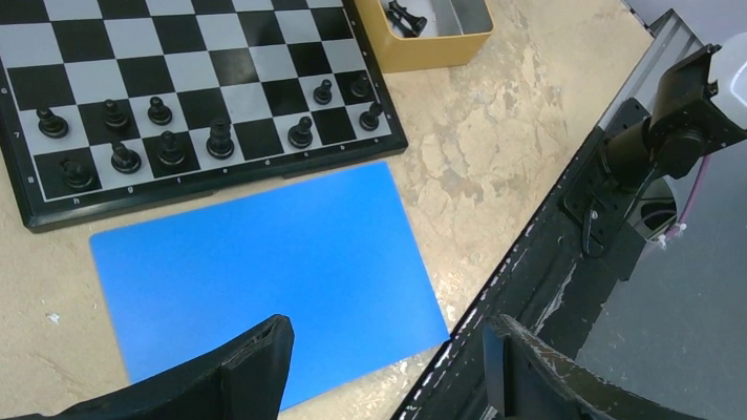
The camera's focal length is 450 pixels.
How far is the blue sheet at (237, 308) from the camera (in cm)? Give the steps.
Real size ≈ 22.5 cm
Endpoints: (118, 339), (422, 261)
Apparent size = √((422 - 118)² + (339 - 261)²) = 314 px
Distance = focal length × real size / apparent size = 450 × 22.5 / 314 = 32.2 cm
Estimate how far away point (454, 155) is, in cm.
43.9
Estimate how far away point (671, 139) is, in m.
0.40
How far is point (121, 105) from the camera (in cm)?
31.7
